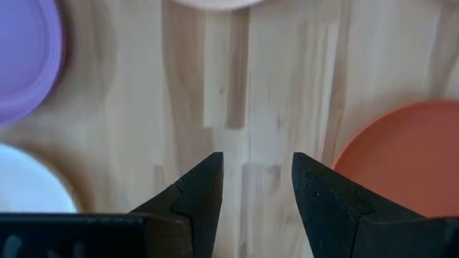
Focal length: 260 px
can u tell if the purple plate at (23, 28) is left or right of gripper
Left, I think.

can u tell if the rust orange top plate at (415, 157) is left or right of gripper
Right, I think.

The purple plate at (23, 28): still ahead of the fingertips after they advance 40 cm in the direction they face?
No.

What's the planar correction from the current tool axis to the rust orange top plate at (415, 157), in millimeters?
Move 178 mm to the right and 73 mm down.

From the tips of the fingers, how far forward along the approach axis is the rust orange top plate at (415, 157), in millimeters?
About 143 mm along the axis.

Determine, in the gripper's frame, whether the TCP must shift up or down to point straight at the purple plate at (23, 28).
To aim directly at the purple plate at (23, 28), the end effector must shift, in its own frame, up.

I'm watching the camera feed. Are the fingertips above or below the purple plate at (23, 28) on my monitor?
The fingertips appear below the purple plate at (23, 28) in the photo.

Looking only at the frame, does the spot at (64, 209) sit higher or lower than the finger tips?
The spot at (64, 209) is lower in the frame.

